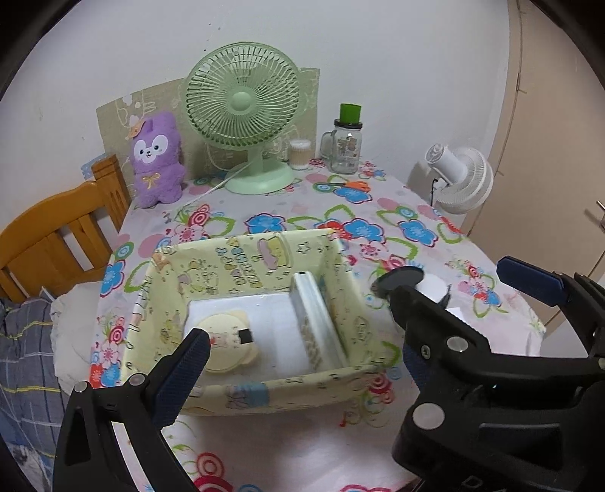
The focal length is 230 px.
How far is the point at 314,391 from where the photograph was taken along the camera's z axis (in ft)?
0.447

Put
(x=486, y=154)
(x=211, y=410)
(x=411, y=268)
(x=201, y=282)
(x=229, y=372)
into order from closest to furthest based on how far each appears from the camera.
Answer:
1. (x=211, y=410)
2. (x=229, y=372)
3. (x=201, y=282)
4. (x=411, y=268)
5. (x=486, y=154)

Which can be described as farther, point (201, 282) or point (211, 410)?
point (201, 282)

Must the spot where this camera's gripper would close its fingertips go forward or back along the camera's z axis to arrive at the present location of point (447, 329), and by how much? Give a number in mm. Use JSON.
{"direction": "back", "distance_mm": 66}

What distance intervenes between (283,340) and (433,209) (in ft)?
1.485

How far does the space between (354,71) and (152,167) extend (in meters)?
0.593

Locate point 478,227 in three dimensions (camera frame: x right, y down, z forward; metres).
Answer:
(1.049, -0.222, 1.106)

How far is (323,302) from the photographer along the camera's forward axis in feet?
0.754

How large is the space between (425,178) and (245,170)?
0.791 metres

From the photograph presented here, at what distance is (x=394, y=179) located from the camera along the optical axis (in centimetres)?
57.5

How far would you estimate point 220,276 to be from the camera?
9.66 inches

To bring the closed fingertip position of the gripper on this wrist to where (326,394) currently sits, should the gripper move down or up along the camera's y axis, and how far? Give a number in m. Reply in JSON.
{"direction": "down", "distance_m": 0.059}

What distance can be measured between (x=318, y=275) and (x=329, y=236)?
0.173ft

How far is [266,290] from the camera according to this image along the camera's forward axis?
0.893 ft

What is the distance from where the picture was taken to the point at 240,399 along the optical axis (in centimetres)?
12.1

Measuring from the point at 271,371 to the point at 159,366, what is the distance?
0.164 meters

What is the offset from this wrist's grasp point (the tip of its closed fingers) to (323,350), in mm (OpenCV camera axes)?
(16, 41, 64)

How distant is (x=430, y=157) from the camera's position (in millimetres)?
679

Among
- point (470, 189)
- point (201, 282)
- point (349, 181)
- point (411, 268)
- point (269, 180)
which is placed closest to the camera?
point (201, 282)

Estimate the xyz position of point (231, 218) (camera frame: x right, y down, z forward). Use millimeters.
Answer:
(-137, -86, 415)

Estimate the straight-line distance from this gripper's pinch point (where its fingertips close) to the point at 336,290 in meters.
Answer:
0.092

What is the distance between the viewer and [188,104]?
29.7 centimetres

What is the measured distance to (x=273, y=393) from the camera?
0.412ft

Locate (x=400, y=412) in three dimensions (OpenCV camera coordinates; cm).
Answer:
(10.0, 15.4, 19.2)

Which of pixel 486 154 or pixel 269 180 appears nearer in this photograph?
pixel 269 180

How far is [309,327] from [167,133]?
0.502m

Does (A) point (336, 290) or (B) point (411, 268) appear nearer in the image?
(A) point (336, 290)
